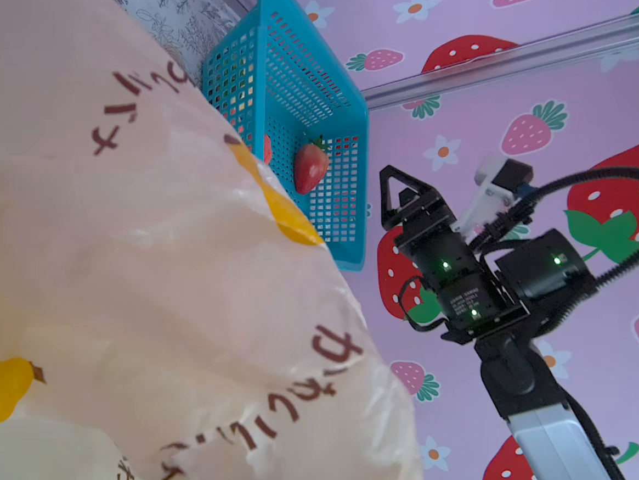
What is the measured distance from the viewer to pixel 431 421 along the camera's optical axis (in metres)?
0.76

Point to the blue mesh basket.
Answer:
(298,76)

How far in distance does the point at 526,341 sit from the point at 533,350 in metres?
0.01

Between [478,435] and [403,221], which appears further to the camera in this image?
[478,435]

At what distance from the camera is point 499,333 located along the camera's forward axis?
1.397 ft

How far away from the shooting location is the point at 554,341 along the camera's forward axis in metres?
0.71

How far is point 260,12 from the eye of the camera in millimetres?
376

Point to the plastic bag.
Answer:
(65, 287)

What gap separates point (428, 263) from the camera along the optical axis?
18.53 inches

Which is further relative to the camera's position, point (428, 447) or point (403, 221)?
point (428, 447)

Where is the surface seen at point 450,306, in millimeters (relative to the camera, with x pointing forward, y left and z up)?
(451, -140, -74)

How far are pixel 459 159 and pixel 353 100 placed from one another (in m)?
0.27

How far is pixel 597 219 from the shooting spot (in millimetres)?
717

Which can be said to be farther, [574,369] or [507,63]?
[507,63]

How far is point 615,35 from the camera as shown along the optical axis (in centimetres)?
72.2

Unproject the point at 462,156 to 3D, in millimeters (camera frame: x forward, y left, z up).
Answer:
(802, -256, 139)

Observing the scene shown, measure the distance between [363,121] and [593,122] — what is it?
362 mm

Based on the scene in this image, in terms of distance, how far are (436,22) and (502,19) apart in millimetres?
95

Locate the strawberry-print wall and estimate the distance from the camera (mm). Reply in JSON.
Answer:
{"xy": [578, 88], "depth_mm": 750}

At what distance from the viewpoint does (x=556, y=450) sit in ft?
1.30

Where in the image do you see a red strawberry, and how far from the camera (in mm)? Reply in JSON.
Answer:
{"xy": [311, 168], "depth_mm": 638}
